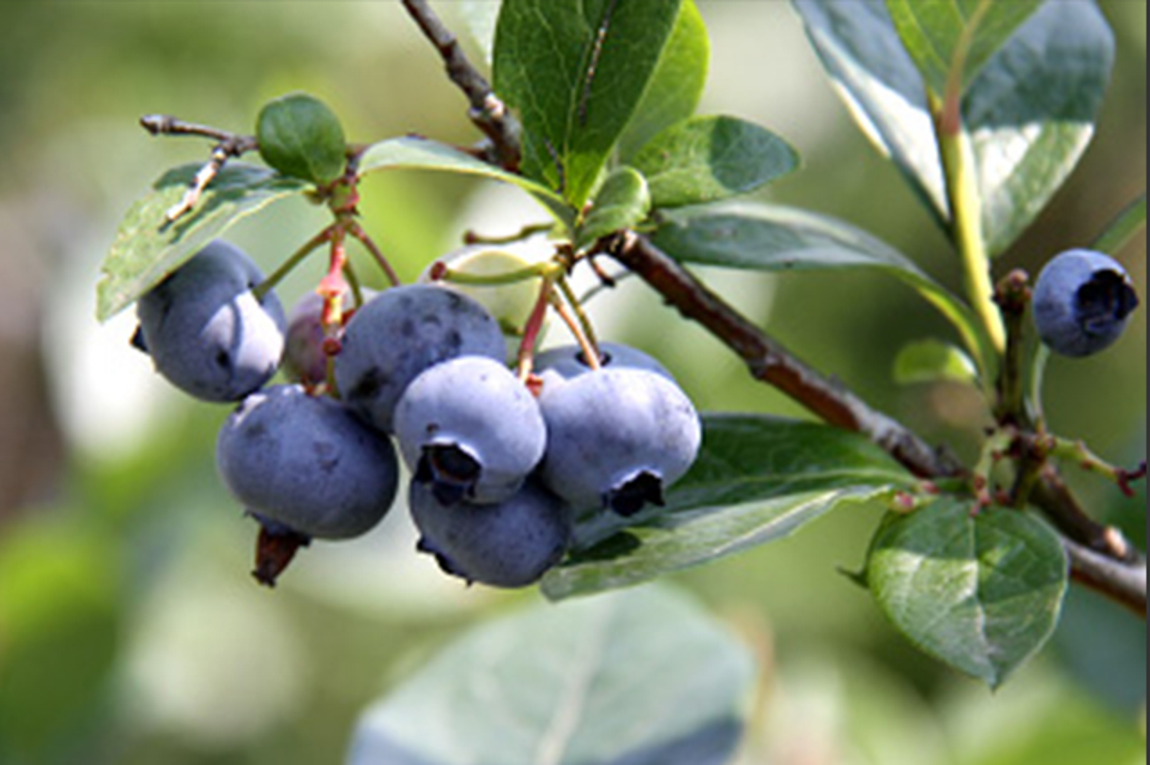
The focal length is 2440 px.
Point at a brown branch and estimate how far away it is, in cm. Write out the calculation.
Position in the image: (888, 433)
Edge pixels: (608, 250), (1141, 584)
Span in pixels = sqrt((1141 - 608)^2 + (584 - 250)^2) = 629 px
True span: about 5.6 cm
Distance from the camera = focal length * true span / span in pixels = 2440 * 5.6 / 629 = 21.7 cm
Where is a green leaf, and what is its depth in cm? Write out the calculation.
Position in the image: (730, 501)
Edge pixels: (543, 580), (870, 444)
Span in pixels = sqrt((870 - 543)^2 + (580 - 444)^2) = 354 px
True span: about 3.0 cm
Distance from the camera = focal length * true span / span in pixels = 2440 * 3.0 / 354 = 20.7 cm
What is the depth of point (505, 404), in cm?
17.8
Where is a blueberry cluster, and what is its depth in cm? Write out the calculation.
Position in the image: (417, 408)
Edge pixels: (137, 343), (676, 478)
Span in pixels = sqrt((676 - 137)^2 + (478 - 343)^2) = 556 px
True span: about 4.2 cm
Distance from the camera = focal length * true span / span in pixels = 2440 * 4.2 / 556 = 18.4 cm
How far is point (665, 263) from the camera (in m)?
0.207
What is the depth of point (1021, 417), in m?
0.217
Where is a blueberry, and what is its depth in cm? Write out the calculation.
Position in the image: (308, 464)
Edge pixels: (223, 426), (390, 501)
Span in pixels = sqrt((390 - 223)^2 + (501 - 426)^2) = 183 px
True span: about 1.4 cm
Distance from the camera = focal length * true span / span in pixels = 2440 * 1.4 / 183 = 18.7 cm
